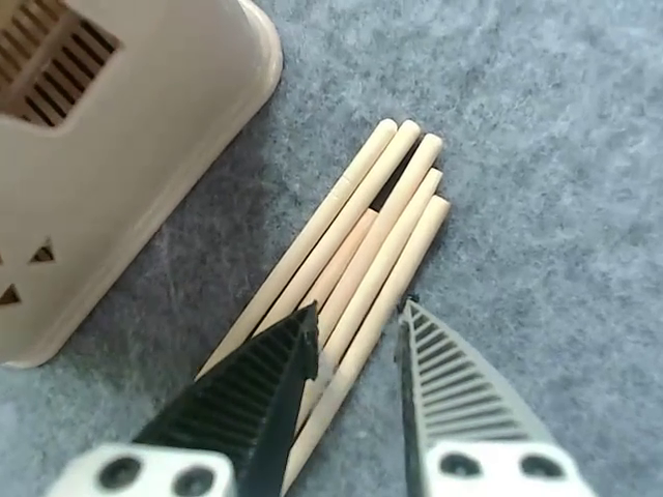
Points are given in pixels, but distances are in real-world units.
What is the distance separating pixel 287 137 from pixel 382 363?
0.07 meters

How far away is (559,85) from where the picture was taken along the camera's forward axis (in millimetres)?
127

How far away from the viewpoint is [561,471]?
0.07 metres

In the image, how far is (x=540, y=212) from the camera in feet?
0.42

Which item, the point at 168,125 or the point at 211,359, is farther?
the point at 211,359

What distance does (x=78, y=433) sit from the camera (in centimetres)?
15.6

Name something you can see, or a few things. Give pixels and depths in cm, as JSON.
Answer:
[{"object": "basket", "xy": [113, 177], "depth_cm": 11.8}]

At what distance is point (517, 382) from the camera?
129 mm

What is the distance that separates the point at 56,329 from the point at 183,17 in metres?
0.11

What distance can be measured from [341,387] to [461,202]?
63 millimetres

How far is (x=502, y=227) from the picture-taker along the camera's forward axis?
0.13 metres

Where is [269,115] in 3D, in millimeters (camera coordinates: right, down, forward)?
(-19, -40, 143)

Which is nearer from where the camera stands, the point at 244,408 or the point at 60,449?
the point at 244,408

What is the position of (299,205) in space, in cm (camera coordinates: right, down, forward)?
(-1.0, -1.3, 14.1)

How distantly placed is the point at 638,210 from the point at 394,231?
0.06 metres

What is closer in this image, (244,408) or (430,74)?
(244,408)

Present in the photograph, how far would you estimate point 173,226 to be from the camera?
150 mm

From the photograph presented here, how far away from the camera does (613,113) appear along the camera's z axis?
0.407 ft
